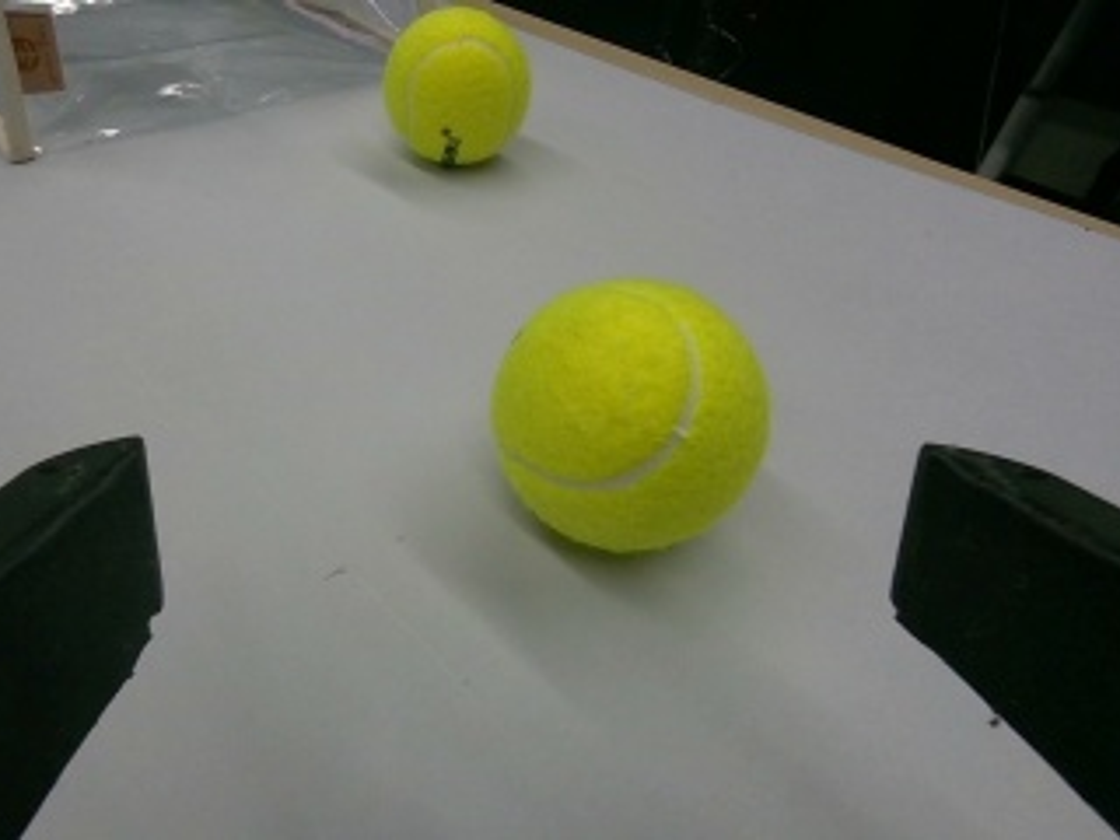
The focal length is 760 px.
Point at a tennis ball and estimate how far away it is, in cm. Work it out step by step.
Position in the image: (628, 386)
Endpoints: (495, 416), (768, 416)
Size in pixels = 768 - 495 = 273 px
True size: about 6.1 cm
Depth = focal length * true size / size in pixels = 760 * 6.1 / 273 = 17.0 cm
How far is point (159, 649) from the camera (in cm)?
16.9
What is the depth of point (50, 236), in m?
0.292
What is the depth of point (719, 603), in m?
0.191
